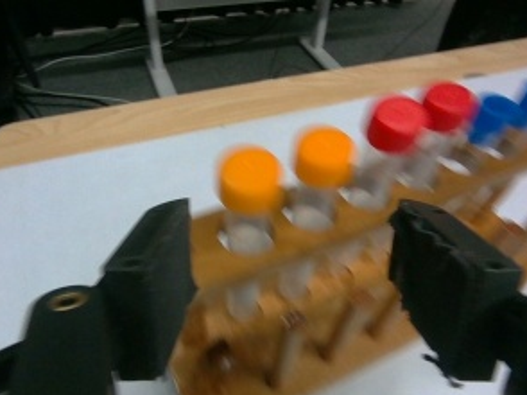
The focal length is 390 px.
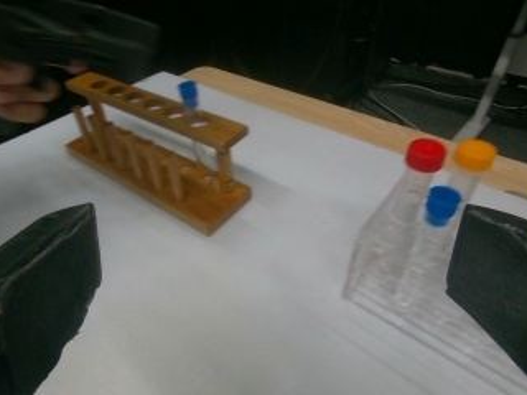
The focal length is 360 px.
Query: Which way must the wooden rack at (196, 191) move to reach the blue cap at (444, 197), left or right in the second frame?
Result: right
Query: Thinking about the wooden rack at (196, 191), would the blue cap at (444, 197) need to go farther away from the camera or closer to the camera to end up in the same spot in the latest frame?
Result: farther
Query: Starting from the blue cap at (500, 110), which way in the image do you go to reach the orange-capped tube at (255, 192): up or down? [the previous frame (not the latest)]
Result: down
